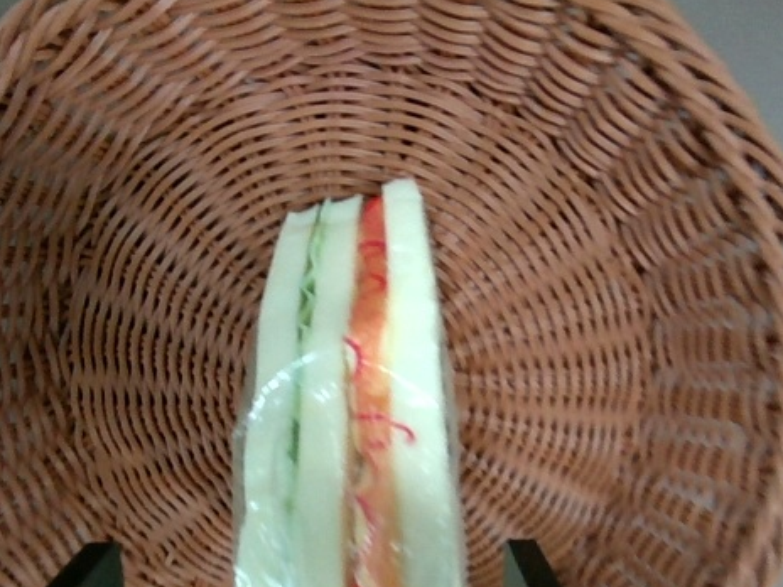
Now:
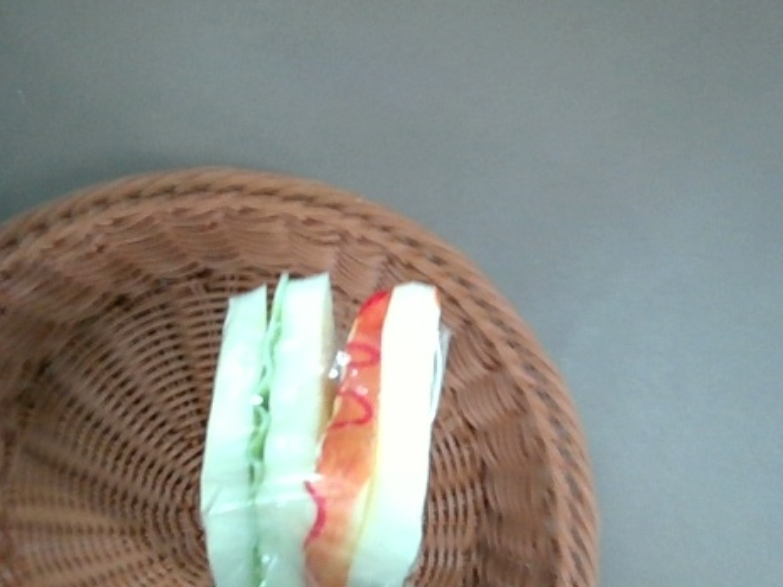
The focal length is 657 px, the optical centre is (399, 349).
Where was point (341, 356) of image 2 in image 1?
moved
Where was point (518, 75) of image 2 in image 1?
out of view
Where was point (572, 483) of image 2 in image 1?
out of view
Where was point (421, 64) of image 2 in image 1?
out of view
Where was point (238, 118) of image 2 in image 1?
out of view
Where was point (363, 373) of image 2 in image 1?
moved
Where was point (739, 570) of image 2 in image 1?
out of view
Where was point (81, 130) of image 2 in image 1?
out of view
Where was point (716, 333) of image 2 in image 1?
out of view
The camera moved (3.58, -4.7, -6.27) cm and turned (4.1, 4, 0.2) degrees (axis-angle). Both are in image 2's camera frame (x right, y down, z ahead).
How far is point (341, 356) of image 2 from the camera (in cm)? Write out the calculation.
Same point in image 1: it moved, so can't triangulate
Estimated depth ~ 13.3 cm
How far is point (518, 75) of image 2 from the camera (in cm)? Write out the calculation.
Same point in image 1: out of view, so can't triangulate
Estimated depth ~ 29.5 cm
